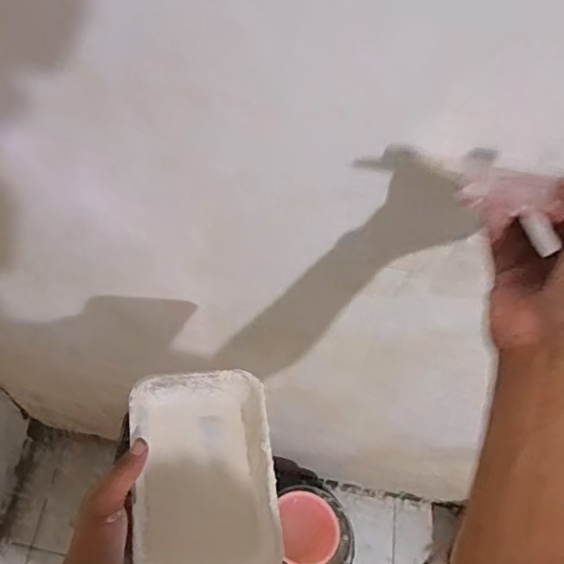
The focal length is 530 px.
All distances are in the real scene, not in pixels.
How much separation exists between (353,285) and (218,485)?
252 millimetres

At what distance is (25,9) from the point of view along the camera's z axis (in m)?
0.35

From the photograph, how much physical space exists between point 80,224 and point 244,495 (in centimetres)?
33.2

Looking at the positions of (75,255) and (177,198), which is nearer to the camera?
(177,198)

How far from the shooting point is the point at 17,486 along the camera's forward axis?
1.27 meters

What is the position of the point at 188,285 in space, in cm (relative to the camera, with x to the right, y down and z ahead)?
(-11.6, 0.4, 63.9)

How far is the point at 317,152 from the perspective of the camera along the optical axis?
44.0 centimetres

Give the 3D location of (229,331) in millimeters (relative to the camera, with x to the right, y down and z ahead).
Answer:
(-74, 66, 709)

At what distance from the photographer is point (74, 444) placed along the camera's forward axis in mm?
1348

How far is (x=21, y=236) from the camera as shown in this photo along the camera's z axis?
2.018 feet

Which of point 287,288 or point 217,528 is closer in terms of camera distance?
point 217,528

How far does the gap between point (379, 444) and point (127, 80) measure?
80.5 centimetres

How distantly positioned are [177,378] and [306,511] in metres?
0.68

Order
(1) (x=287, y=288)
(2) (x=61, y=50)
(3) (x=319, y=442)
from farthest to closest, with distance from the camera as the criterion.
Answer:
(3) (x=319, y=442) → (1) (x=287, y=288) → (2) (x=61, y=50)

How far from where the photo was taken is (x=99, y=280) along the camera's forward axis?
26.26 inches

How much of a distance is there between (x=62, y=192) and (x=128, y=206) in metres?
0.07

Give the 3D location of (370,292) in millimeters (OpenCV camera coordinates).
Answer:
(89, 13, 598)

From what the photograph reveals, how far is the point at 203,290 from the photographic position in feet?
2.11

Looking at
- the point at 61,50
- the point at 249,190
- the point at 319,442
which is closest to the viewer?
the point at 61,50

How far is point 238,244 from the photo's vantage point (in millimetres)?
554

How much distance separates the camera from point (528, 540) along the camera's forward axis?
303 millimetres

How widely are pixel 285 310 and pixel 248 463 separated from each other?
0.736ft

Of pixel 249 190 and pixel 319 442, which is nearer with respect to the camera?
pixel 249 190
